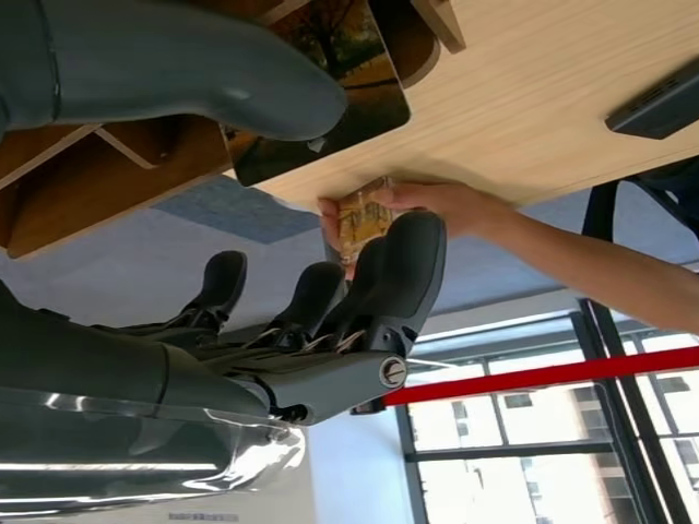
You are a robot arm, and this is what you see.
Q1. Determine whether pixel <318, 49> is located at a distance greater than 20 centimetres from the camera. Answer yes or no.
A1. no

Q2. Can you tell how far pixel <387, 96> is from the camera? No need to be exact.
A2. I'd estimate 10 centimetres.

Q3. How far away does pixel <399, 111> sit from the point where this was shot? No need to be exact.
A3. Somewhere near 10 centimetres.

Q4. Tell me how far into the scene pixel <362, 57> sits, measured from the camera. No need to be exact.
A4. The camera is 10 centimetres from pixel <362, 57>.

Q5. What's the distance between pixel <362, 57> and pixel <318, 49>? No need to be exact.
A5. approx 1 centimetre

